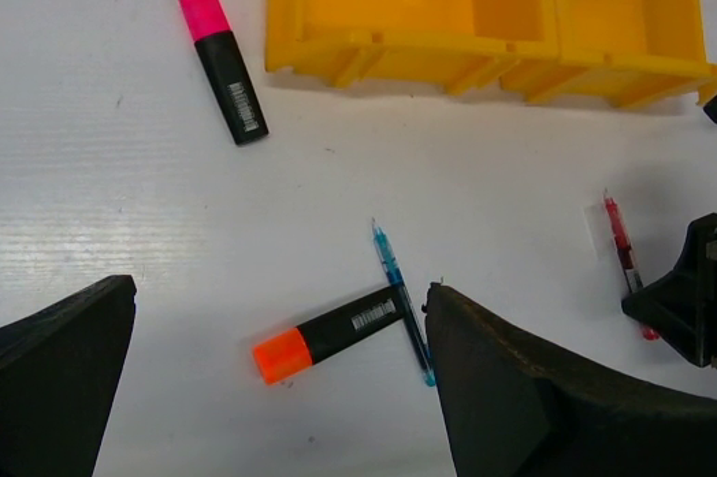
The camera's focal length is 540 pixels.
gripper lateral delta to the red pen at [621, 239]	Right: 10 inches.
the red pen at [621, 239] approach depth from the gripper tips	7 inches.
